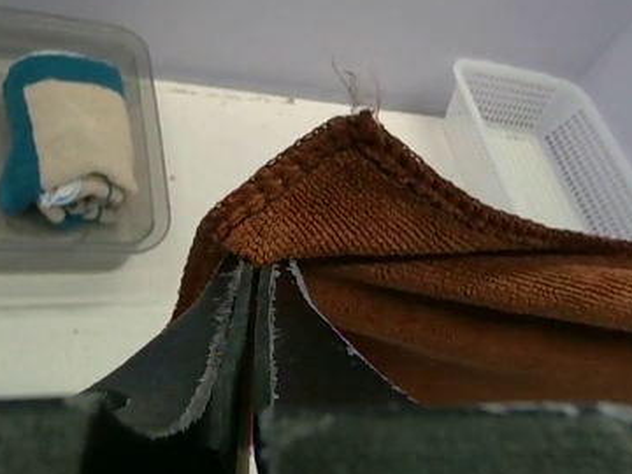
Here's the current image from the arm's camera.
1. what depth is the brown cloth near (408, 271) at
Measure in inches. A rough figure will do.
Roughly 7 inches from the viewpoint.
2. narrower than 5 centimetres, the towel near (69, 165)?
No
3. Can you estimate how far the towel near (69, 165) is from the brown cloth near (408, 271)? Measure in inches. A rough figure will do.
The distance is about 21 inches.
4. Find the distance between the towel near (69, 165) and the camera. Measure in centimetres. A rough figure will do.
The camera is 65 centimetres from the towel near (69, 165).
